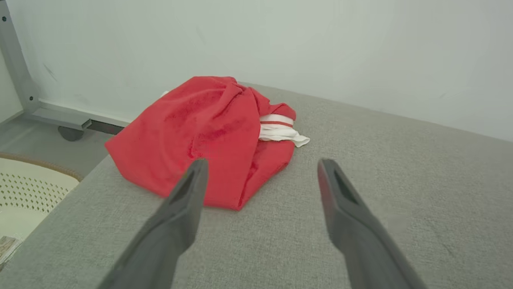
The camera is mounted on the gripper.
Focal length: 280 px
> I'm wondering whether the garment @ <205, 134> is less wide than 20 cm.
yes
